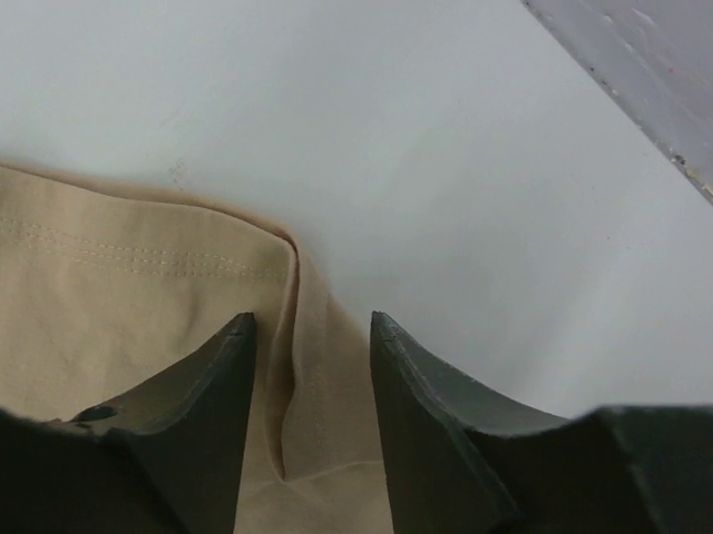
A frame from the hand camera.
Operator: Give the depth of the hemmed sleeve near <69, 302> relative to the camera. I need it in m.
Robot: approx. 0.138 m
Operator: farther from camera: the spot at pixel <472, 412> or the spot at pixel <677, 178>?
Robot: the spot at pixel <677, 178>
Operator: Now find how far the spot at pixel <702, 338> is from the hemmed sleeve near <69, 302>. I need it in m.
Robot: approx. 0.240 m
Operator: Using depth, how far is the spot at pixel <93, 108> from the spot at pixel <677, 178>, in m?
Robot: approx. 0.227 m
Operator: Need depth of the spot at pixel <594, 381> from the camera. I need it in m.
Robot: approx. 0.192 m
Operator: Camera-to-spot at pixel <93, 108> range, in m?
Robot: approx. 0.145 m
